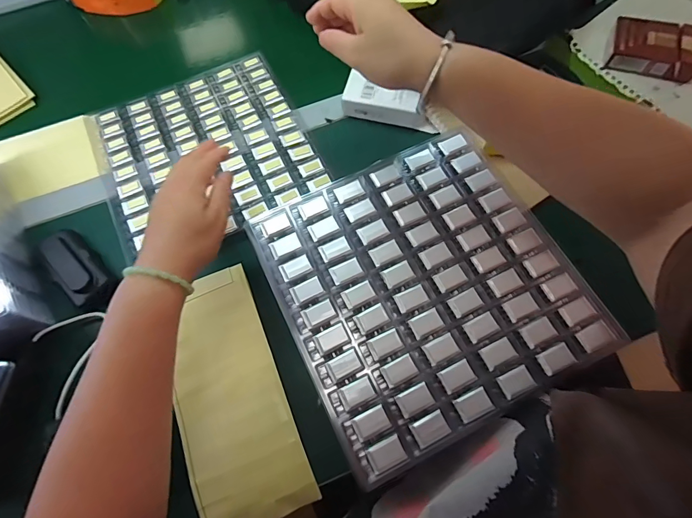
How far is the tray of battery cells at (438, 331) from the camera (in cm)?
36.9
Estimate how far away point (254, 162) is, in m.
0.497
